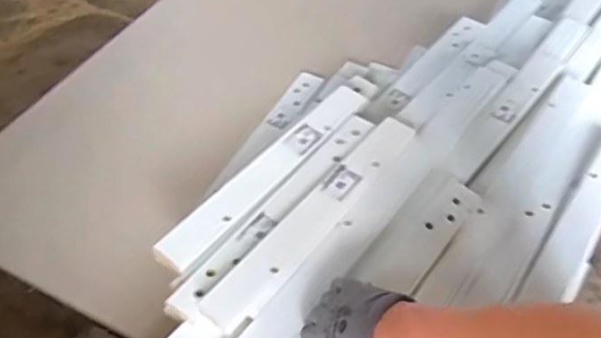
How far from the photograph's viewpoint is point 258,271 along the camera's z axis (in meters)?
0.73

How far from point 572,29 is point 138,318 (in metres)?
0.96

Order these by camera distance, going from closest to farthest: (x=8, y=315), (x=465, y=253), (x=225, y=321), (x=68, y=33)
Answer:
(x=225, y=321) < (x=465, y=253) < (x=8, y=315) < (x=68, y=33)

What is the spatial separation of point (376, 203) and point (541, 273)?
24.9 cm

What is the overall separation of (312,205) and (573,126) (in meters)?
0.49

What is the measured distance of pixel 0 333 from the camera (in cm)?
141.4

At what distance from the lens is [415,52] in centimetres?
123.3

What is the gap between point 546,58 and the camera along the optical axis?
3.567 feet

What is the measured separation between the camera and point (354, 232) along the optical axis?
78.6 centimetres

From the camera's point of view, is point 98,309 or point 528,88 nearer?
point 98,309

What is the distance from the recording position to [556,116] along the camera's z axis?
1004mm

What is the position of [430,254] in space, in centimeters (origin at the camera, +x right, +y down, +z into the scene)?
(17.1, 11.2, 79.8)

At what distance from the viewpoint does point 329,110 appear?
0.93 metres

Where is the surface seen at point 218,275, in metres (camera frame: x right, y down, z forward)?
(-0.102, 0.132, 0.748)

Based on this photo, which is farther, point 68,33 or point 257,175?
point 68,33

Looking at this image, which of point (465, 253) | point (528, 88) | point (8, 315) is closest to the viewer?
point (465, 253)

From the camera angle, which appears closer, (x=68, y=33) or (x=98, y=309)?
(x=98, y=309)

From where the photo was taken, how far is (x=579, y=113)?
3.366 ft

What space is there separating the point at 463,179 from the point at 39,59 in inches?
71.47

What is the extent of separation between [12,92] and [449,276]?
5.848 ft

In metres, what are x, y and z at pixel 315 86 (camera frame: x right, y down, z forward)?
(0.029, -0.158, 1.166)

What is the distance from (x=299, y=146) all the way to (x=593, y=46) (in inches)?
26.88

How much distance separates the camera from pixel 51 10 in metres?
2.41
